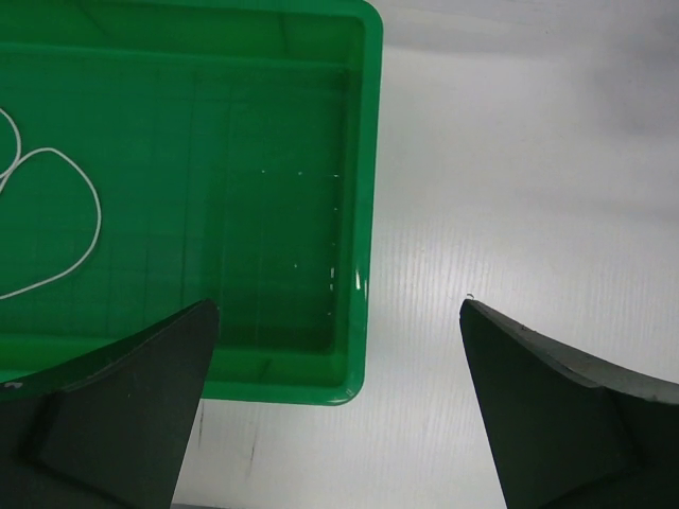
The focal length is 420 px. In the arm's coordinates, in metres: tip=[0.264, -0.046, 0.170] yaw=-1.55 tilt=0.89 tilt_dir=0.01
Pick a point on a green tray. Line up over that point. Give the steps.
Green tray: at (218, 121)
Spot straight below the gripper: (337, 285)
Error right in the image ≈ -0.087 m
Error up in the image ≈ 0.122 m
Image right, in the arm's axes = (cos(yaw), sin(yaw)) = (cos(-1.55), sin(-1.55)) = (0.021, -1.000)
Image up, in the arm's axes = (-sin(yaw), cos(yaw)) = (1.000, 0.021)
Move = error right × image right + error up × image up = -0.087 × (0.021, -1.000) + 0.122 × (1.000, 0.021) = (0.120, 0.090) m
Goal = tip + move = (0.264, -0.046) + (0.120, 0.090) = (0.384, 0.044) m
Distance to move = √(0.120² + 0.090²) = 0.150 m
Lined up before moving (within 0.02 m)? 0.150 ≥ 0.02, so no
